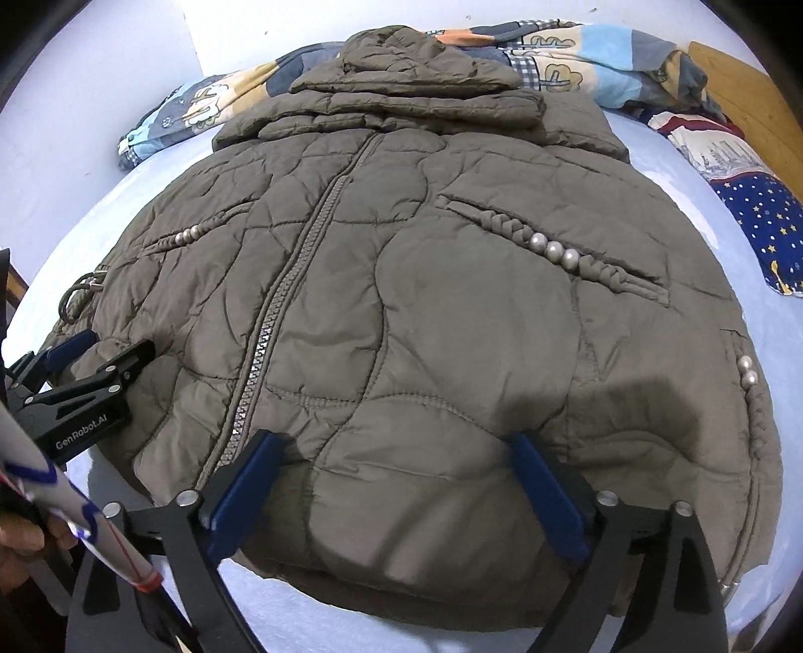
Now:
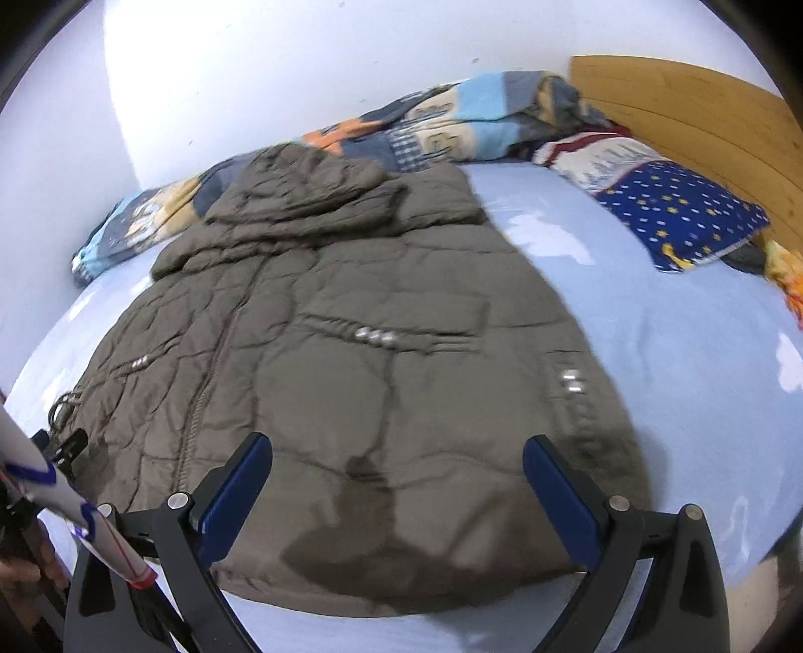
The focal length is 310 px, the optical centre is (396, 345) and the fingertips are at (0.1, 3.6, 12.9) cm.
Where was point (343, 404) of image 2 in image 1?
[528, 332]
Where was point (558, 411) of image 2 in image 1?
[740, 400]
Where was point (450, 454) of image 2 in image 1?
[644, 433]
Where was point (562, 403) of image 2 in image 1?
[742, 393]
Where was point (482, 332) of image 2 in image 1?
[668, 284]
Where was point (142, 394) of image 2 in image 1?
[186, 277]
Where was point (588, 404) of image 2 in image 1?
[762, 400]
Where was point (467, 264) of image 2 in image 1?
[636, 201]
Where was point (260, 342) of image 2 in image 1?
[384, 220]
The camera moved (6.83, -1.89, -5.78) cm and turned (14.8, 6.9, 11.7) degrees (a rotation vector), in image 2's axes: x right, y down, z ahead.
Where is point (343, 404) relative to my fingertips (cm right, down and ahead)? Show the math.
Match in image 1: (528, 332)
Lens distortion: small
With the camera's turn undone = (528, 332) rotated by (-14.8, -6.9, -11.7) degrees = (490, 389)
Shift in x = 490 - 343 = 147 px
Pixels from centre = 490 - 396 = 94 px
Depth = (focal length · move right - pixels from centre · move ahead) / shift = (310 · 6.83 - 94 · (-5.78)) / 147 = (2117.3 - (-543.32)) / 147 = 2660.62 / 147 = 18.1 cm
Right of the camera = (x - centre x) · depth / focal length = (343 - 396) · 18.1 / 310 = -3.1 cm
Down from the camera = (y - centre y) · depth / focal length = (404 - 345) · 18.1 / 310 = 3.4 cm
Offset = (right, down, depth) - fingertips = (-3.1, 3.4, 18.1) - (0.1, 3.6, 12.9) = (-3.2, -0.2, 5.2) cm
Between the fingers? no
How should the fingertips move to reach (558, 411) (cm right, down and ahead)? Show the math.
Match in image 1: (740, 400)
Lens distortion: too large to triangulate
Estimated depth ≈ 14.2 cm
Right of the camera ≈ 8.4 cm
Down from the camera ≈ 3.4 cm
Offset = (right, down, depth) - fingertips = (8.4, 3.4, 14.2) - (0.1, 3.6, 12.9) = (8.3, -0.2, 1.3) cm
Between the fingers? no
